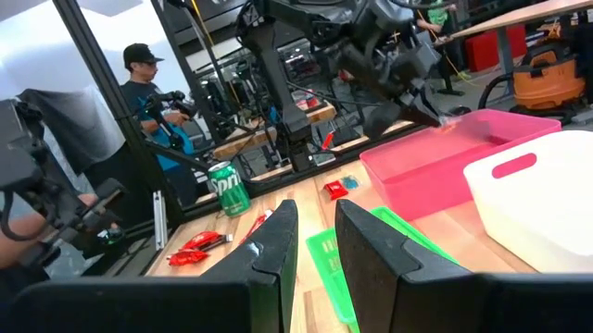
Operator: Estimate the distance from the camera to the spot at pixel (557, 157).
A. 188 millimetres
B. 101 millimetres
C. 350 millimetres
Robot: C
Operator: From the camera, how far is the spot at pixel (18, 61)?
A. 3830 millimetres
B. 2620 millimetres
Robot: B
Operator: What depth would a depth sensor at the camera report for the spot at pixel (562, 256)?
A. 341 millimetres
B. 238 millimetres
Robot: B
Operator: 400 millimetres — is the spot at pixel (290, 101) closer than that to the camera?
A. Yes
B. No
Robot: B
